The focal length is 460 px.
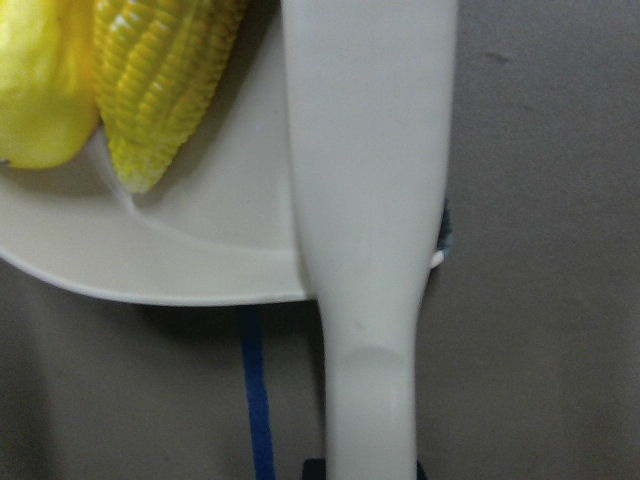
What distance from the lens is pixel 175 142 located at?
178 millimetres

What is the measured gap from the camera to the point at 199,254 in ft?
0.63

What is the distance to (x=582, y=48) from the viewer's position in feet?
0.52

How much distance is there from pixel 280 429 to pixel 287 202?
0.331 ft

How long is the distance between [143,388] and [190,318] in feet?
0.14

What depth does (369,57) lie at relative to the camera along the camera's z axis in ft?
0.39

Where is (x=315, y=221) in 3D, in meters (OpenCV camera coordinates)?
(-0.002, -0.005, 0.128)

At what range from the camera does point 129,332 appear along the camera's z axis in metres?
0.22

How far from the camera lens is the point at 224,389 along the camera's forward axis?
0.686 ft

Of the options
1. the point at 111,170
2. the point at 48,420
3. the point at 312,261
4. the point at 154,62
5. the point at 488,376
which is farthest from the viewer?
the point at 48,420

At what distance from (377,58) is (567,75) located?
3.30 inches

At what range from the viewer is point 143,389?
219mm

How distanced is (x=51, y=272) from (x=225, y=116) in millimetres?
88

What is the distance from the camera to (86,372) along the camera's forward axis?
225mm

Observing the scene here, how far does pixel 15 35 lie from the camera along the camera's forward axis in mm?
145

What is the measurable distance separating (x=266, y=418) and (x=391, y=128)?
5.68 inches

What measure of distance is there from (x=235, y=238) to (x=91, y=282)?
0.186 feet

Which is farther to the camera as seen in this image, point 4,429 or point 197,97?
point 4,429

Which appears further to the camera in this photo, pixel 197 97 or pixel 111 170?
pixel 111 170

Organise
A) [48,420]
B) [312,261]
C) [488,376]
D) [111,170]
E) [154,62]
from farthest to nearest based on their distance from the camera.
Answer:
[48,420]
[111,170]
[488,376]
[154,62]
[312,261]

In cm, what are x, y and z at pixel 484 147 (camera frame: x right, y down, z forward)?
(6.0, -3.3, 17.0)

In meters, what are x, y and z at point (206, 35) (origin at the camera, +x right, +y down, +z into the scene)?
(-0.039, -0.068, 0.156)

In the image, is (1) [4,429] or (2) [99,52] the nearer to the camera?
(2) [99,52]
